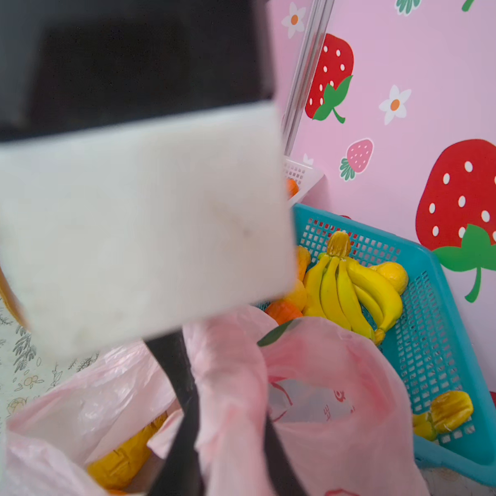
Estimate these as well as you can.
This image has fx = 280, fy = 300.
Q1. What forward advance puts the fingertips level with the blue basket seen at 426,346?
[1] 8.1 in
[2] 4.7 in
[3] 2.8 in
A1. [1] 8.1 in

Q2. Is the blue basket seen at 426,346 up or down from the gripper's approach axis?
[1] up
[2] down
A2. [2] down

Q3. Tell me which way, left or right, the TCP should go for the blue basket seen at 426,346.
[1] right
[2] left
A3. [1] right

